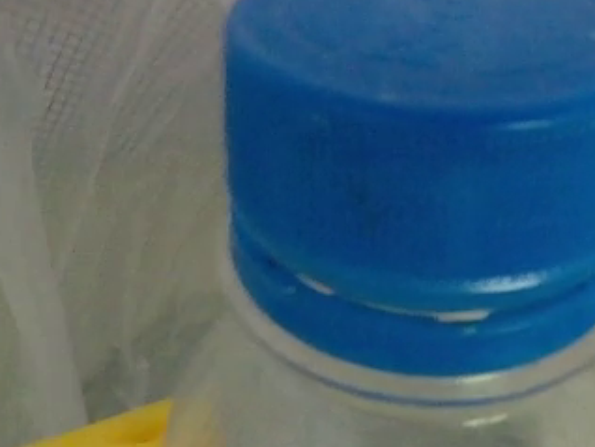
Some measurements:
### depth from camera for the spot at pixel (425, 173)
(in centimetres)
around 6.3 cm

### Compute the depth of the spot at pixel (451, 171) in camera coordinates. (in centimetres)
around 6.3 cm

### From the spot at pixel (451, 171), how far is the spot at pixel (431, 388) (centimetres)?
around 2.2 cm

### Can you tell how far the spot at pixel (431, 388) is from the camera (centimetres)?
around 7.2 cm

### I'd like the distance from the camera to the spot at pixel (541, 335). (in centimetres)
around 7.0 cm

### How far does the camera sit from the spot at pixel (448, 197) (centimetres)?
around 6.4 cm

